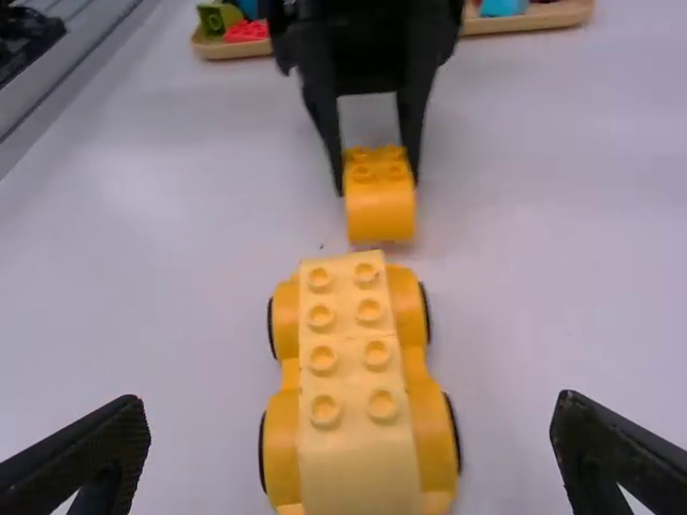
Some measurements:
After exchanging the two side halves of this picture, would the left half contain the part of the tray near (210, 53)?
no

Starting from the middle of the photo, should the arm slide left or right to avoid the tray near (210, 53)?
right

